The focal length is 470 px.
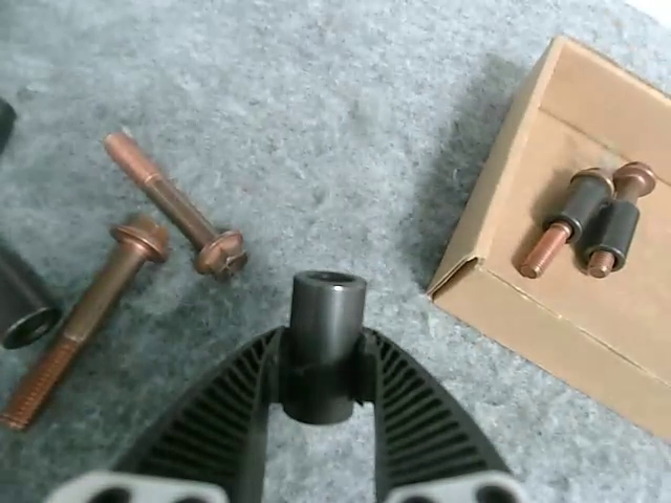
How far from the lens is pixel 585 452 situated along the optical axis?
180 mm

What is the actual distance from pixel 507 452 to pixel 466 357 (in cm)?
3.6

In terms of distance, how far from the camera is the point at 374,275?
0.622 ft

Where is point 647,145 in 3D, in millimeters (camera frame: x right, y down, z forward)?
(161, -58, 255)

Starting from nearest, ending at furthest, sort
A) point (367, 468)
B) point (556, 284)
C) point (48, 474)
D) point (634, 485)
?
point (48, 474), point (367, 468), point (634, 485), point (556, 284)

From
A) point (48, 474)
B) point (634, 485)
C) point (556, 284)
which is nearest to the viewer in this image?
point (48, 474)

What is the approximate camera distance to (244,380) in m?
0.103

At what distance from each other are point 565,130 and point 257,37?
17.2cm

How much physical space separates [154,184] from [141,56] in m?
0.072

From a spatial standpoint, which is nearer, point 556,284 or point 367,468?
point 367,468

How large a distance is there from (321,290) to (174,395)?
0.070 m

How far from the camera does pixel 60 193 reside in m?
0.170

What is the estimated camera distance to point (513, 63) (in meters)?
0.281

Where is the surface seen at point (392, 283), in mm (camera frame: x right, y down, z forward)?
(18, 13, 190)

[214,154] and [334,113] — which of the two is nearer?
[214,154]

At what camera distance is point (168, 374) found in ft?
0.503

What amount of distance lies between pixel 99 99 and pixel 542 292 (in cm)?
20.3

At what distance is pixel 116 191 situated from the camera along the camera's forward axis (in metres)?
0.176

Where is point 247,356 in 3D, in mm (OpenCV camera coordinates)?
(-24, 25, 114)

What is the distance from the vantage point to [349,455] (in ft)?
0.515

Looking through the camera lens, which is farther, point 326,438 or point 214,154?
point 214,154

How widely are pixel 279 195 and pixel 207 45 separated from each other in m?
0.086

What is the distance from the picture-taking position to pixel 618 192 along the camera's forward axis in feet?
0.780
